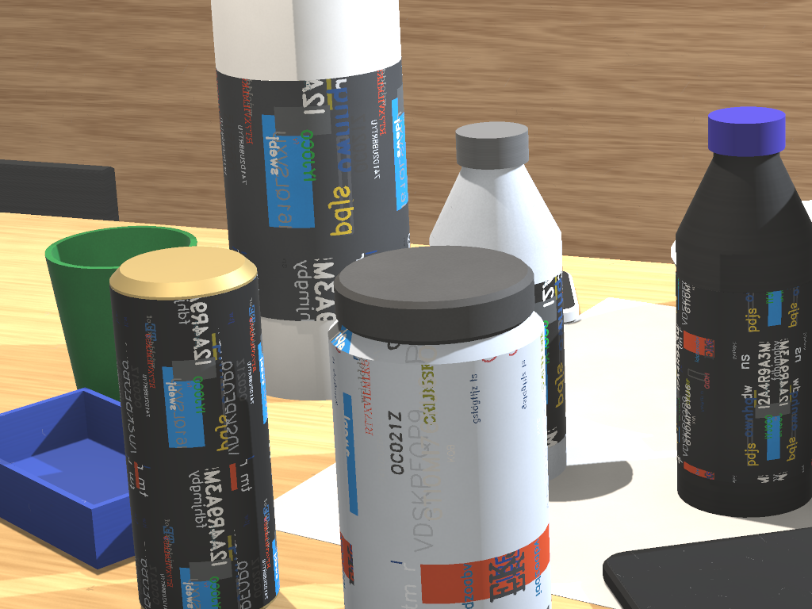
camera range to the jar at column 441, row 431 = 68.0 centimetres
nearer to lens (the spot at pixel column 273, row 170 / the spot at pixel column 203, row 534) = the spot at pixel column 203, row 534
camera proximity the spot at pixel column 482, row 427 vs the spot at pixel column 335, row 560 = the spot at pixel column 482, row 427
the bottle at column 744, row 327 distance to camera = 80.7 centimetres
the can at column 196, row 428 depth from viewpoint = 73.2 centimetres
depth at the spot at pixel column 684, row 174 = 336.1 centimetres
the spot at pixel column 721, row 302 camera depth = 80.7 centimetres
